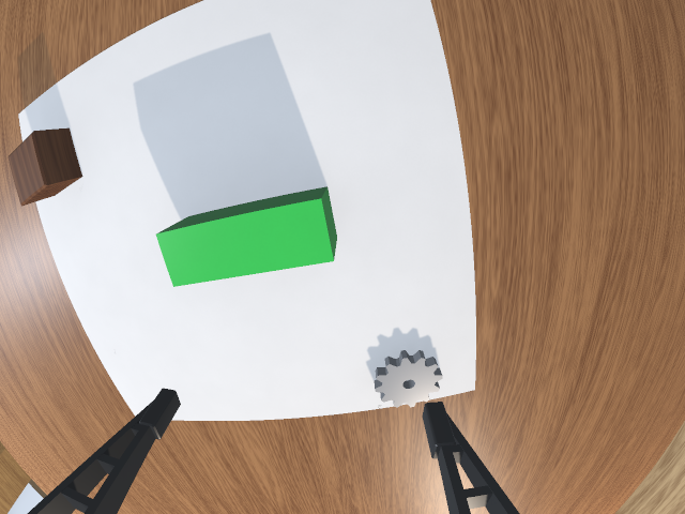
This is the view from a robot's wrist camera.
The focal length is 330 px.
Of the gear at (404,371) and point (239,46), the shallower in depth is point (239,46).
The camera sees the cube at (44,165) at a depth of 13 centimetres.
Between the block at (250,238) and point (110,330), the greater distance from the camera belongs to point (110,330).
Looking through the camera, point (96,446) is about 26 centimetres away.
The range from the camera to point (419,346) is 19 centimetres.
